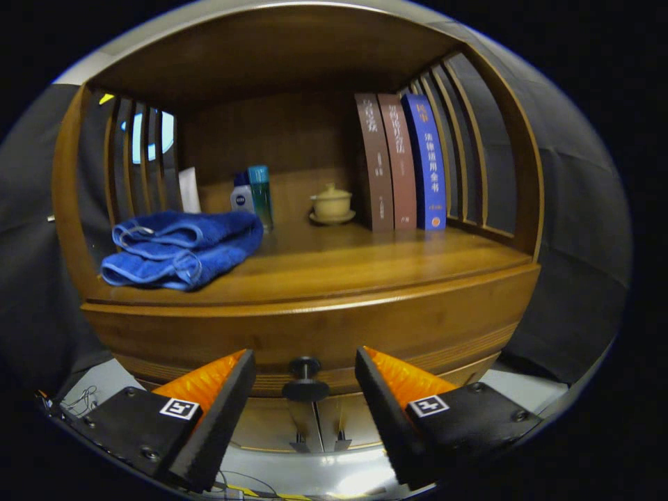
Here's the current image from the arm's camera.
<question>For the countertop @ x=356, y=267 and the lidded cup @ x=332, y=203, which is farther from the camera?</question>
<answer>the lidded cup</answer>
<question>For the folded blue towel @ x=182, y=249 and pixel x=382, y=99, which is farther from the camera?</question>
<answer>pixel x=382, y=99</answer>
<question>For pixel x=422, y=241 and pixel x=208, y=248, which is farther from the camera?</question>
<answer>pixel x=422, y=241</answer>
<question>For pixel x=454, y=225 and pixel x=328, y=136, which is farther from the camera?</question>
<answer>pixel x=328, y=136</answer>
